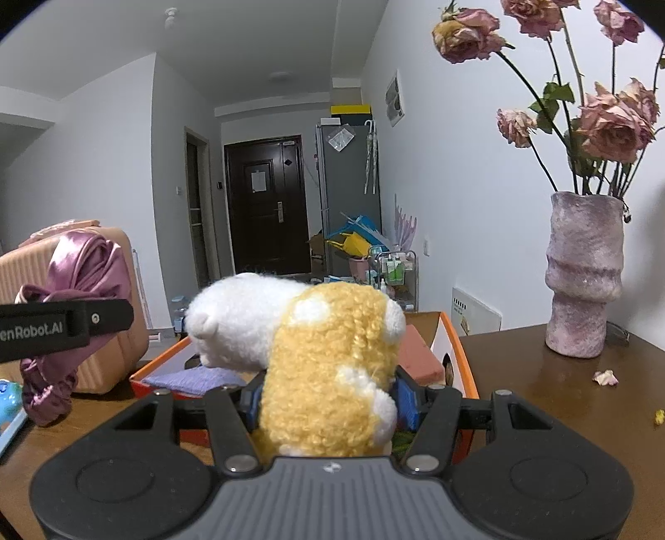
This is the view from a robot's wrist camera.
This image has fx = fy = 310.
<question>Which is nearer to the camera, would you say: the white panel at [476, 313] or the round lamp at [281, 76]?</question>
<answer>white panel</answer>
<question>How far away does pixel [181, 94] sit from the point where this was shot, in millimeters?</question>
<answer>2534</answer>
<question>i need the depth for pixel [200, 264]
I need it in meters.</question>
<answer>3.528</answer>
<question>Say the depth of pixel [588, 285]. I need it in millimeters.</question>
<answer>317</answer>
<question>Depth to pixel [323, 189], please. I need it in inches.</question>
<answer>108.8</answer>
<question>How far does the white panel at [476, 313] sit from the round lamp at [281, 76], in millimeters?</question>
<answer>3615</answer>
